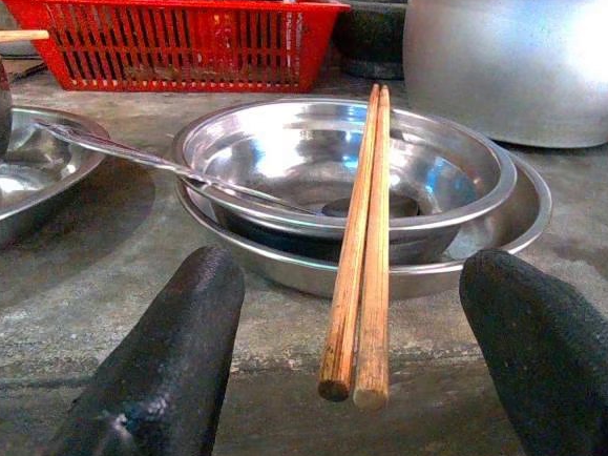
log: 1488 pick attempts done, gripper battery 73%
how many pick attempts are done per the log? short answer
1488 pick attempts
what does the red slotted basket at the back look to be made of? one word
Plastic
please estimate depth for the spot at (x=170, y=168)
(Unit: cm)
About 15.1 cm
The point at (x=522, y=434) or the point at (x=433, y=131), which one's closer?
The point at (x=522, y=434)
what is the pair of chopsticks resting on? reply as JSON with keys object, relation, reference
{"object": "chopsticks", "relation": "on", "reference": "metal bowl"}
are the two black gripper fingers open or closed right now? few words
open, spread apart
